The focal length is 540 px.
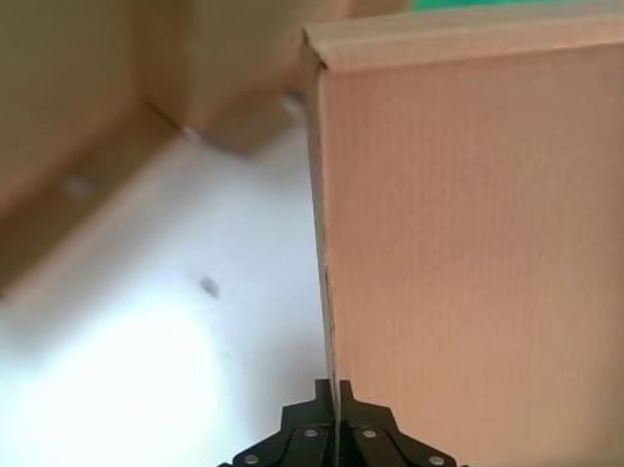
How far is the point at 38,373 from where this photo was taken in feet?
1.00

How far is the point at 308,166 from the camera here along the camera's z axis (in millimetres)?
423

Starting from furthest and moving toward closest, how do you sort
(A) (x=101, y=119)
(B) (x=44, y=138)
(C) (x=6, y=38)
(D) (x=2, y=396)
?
(A) (x=101, y=119) > (B) (x=44, y=138) > (D) (x=2, y=396) > (C) (x=6, y=38)

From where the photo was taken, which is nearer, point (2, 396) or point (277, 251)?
point (2, 396)

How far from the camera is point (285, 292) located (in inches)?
14.65

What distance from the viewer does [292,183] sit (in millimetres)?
412

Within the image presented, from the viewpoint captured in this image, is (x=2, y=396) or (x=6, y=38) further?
(x=2, y=396)

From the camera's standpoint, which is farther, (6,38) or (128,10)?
(128,10)

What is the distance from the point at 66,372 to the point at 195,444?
86 mm

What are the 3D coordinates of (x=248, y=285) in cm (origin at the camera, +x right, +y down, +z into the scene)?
(-4.3, 3.5, 36.6)

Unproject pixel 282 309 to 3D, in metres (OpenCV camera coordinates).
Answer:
(-0.020, 0.051, 0.365)

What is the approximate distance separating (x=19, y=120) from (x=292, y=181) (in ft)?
0.63

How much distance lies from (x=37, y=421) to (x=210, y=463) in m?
0.10

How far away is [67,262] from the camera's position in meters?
0.34

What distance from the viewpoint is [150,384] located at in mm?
321

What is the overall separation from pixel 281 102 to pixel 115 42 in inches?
5.89

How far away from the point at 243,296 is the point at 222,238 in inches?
1.73

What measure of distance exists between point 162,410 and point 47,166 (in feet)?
0.59

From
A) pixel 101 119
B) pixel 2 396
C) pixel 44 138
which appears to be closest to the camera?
pixel 2 396

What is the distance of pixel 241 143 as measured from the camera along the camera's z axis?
0.41 meters

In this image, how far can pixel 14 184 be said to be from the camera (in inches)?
13.29

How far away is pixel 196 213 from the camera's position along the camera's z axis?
0.38 metres

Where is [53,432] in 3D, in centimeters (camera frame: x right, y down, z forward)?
(-14.3, 11.0, 29.5)
